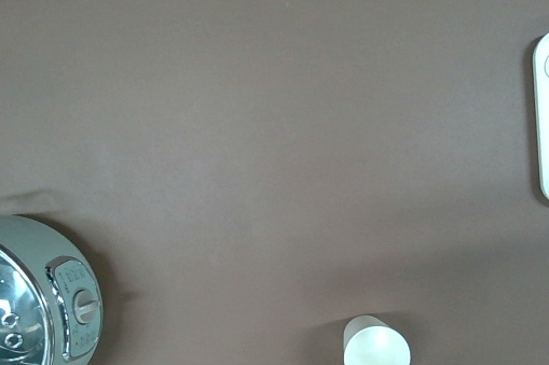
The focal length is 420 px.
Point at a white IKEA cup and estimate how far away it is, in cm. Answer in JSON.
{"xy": [376, 349], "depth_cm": 48.7}
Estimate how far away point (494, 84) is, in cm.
53.2
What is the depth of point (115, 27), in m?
0.540
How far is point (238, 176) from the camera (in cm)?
55.4
